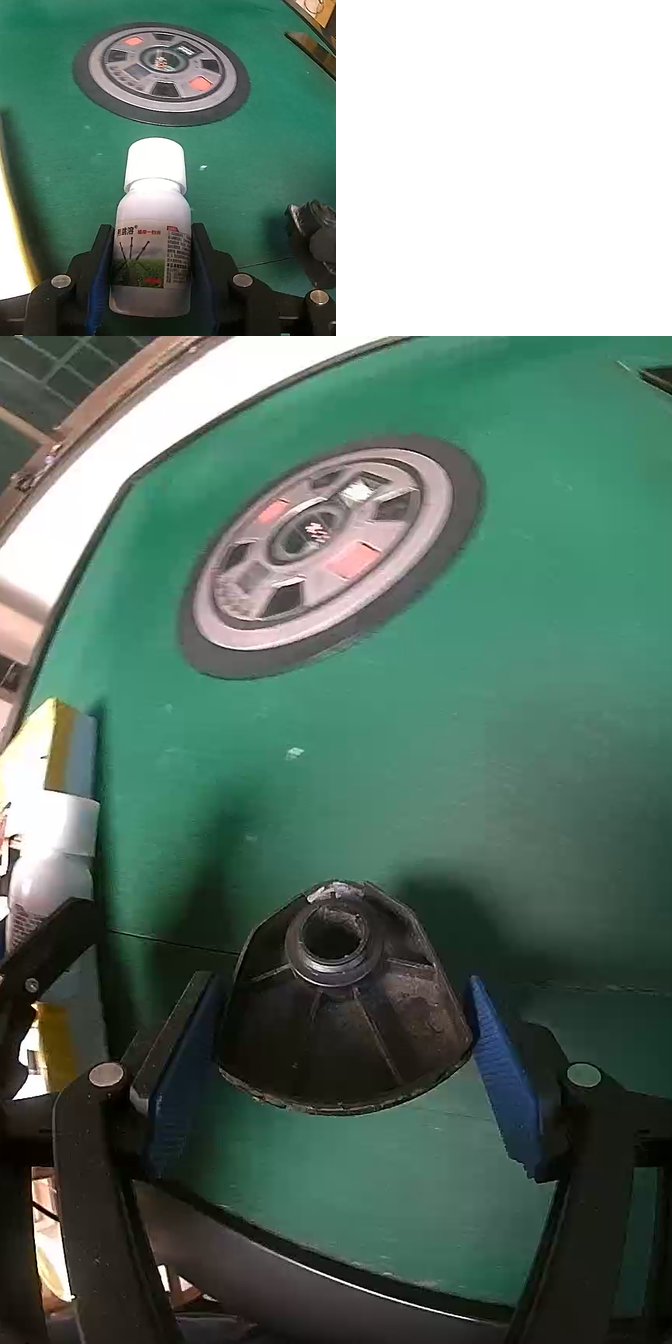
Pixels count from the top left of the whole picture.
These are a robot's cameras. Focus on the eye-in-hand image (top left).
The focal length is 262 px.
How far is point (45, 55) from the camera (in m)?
0.31
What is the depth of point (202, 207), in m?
0.21
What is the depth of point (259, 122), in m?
0.27
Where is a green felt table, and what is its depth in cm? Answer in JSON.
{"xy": [36, 62], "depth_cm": 30.3}
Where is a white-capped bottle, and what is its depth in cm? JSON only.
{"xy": [150, 224], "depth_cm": 10.0}
